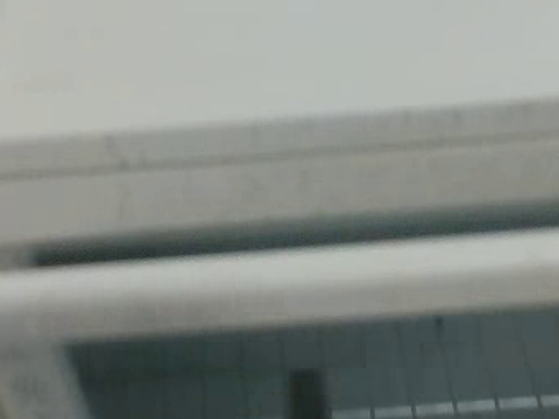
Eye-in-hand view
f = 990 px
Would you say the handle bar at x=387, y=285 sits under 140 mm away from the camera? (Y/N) N.
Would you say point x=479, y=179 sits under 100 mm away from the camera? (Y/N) N.
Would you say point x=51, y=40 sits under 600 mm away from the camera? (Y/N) Y.
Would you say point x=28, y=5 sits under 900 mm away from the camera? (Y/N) Y.
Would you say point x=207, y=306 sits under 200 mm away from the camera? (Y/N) N.
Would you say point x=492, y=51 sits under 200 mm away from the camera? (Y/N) N.
